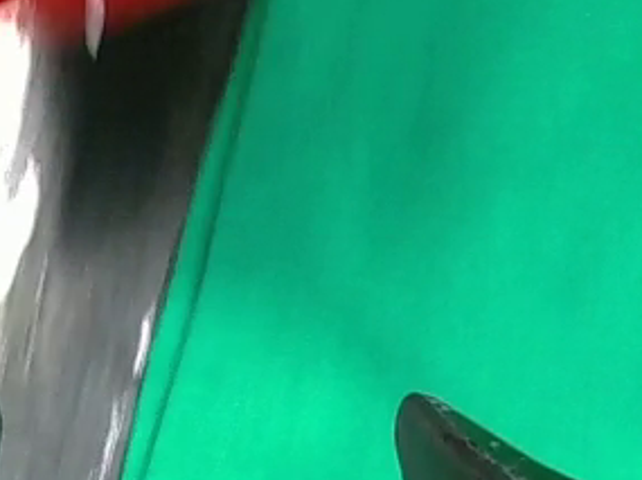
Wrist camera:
Input: What's the depth to point (514,194), in cm? Format: JSON
Output: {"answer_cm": 16.9}
Input: What's the depth to point (266,147), in cm? Format: JSON
Output: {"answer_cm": 16.1}
Input: Depth of point (271,305) from the viewer, in cm? Format: JSON
Output: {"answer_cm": 17.4}
Input: distance camera point (593,312)
I need it in cm. Format: JSON
Output: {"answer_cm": 18.2}
